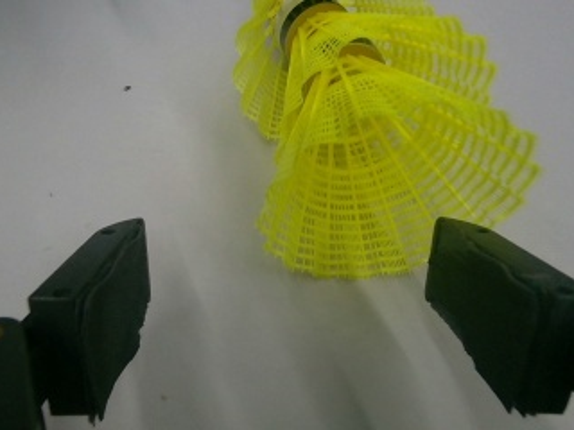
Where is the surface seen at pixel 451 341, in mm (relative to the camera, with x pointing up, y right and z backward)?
(-37, 48, -118)

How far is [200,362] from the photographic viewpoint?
0.10 m

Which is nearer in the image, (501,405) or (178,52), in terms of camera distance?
(501,405)

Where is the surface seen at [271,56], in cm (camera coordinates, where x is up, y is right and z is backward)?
(5.5, -0.6, -13.4)

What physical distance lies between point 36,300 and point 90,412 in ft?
0.07

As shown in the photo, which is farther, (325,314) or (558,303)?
(325,314)

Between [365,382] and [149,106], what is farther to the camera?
[149,106]

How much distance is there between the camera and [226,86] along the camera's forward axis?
0.16m

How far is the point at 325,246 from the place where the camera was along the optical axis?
0.395 ft

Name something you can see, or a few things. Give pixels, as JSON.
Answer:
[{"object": "skirts", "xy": [377, 162]}]

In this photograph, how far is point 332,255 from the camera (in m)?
0.12

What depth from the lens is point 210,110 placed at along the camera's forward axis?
5.88 inches

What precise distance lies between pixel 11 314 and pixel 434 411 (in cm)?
11.7

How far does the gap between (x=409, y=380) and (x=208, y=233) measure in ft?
0.23

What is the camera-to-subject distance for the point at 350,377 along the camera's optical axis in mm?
107

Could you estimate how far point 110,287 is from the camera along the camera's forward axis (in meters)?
0.07

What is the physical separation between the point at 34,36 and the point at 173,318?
0.14 meters

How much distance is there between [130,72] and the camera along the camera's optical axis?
0.15 metres
